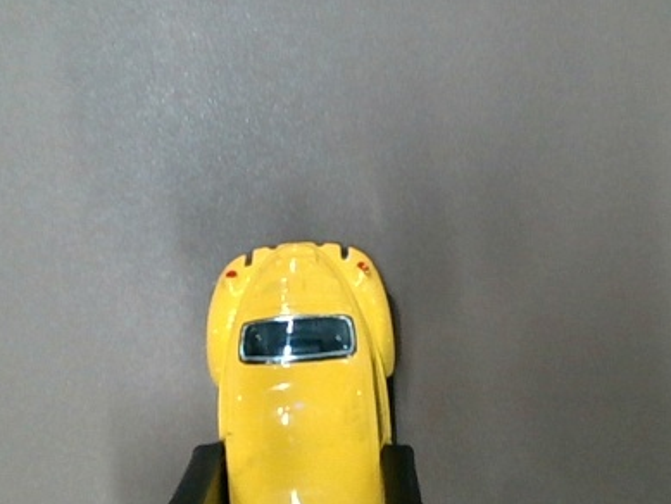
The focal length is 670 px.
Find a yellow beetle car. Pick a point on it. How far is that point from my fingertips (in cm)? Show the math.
Where the fingertips would meet: pixel (305, 477), depth ≈ 16.4 cm
Yellow beetle car: pixel (301, 335), depth ≈ 15.4 cm
Ahead = object depth − fingertip depth = 15.4 − 16.4 = -1.0 cm
Right of the fingertips ≈ 0.0 cm
Down from the fingertips ≈ -3.6 cm
Straight-line distance = √(ahead² + right² + down²) = √((-1.0)² + 0.0² + (-3.6)²) = 3.7 cm
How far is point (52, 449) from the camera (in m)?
0.18
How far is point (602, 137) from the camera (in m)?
0.18
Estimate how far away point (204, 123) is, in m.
0.18
